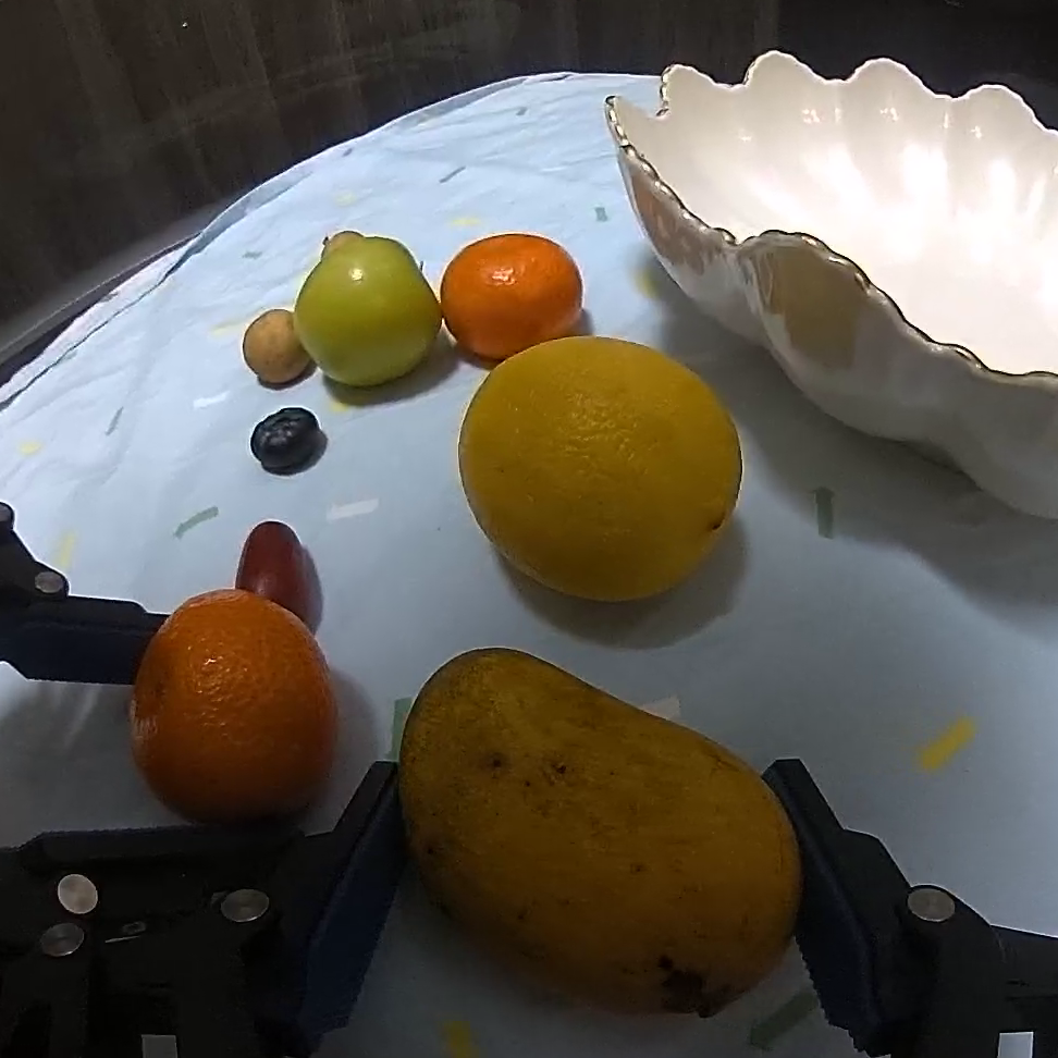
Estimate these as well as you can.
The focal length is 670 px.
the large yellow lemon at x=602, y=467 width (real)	5.6 cm.
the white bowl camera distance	20.5 cm.
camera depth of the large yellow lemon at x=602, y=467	11.6 cm.
